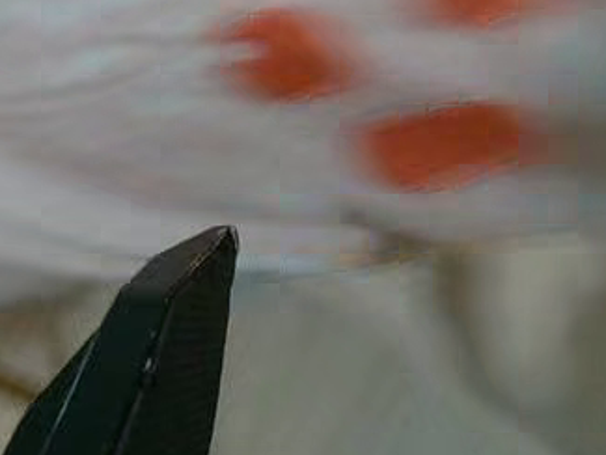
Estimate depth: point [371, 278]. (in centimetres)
around 25.6 cm
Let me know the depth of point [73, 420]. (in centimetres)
around 7.7 cm
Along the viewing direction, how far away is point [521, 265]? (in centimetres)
around 21.1 cm
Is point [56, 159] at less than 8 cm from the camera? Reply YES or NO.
NO
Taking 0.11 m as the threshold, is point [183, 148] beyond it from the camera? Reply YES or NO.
YES
